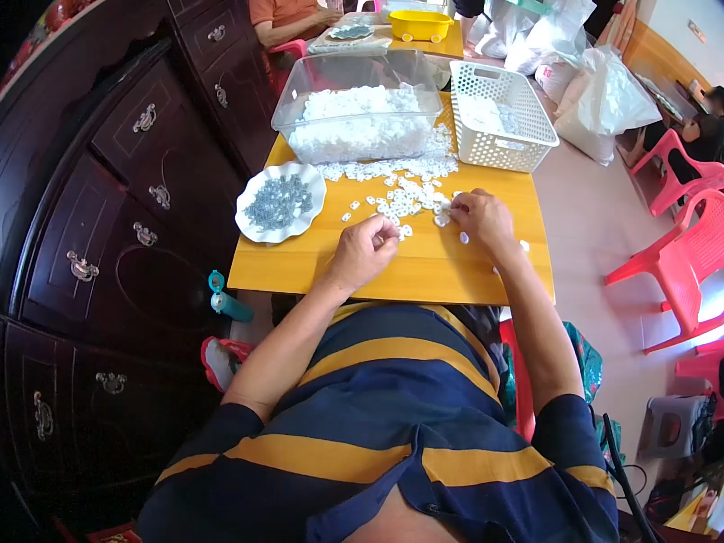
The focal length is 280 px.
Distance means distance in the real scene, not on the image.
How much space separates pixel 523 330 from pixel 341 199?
38.9 centimetres

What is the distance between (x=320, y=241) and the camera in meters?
0.49

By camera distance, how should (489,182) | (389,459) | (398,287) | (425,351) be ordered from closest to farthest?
(389,459), (425,351), (398,287), (489,182)

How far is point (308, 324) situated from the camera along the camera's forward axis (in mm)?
370

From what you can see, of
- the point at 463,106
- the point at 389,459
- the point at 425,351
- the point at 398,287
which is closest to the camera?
the point at 389,459

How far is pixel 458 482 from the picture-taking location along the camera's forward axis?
16.7 centimetres

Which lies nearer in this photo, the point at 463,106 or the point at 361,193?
the point at 361,193

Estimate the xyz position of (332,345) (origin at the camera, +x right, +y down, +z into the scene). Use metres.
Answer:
(-0.046, 0.112, 0.416)

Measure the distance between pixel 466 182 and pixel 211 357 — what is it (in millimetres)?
823

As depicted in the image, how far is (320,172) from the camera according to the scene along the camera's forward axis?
1.758ft

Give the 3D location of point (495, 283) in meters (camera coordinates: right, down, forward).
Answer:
(0.225, 0.021, 0.433)

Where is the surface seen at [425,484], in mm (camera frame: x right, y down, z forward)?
(45, 163, 164)

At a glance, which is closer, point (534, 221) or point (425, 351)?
point (425, 351)

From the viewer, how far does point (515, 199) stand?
48.1 centimetres

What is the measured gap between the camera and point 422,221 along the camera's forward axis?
0.48 m

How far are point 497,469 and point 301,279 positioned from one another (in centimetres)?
39.5

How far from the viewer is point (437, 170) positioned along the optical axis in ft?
1.70

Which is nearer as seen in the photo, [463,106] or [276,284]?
[276,284]

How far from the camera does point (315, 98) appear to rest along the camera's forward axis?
582 millimetres

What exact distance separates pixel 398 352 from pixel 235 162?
2.841 feet

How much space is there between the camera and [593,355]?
0.55m

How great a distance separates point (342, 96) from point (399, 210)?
34.6cm

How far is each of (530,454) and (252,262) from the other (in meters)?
0.51
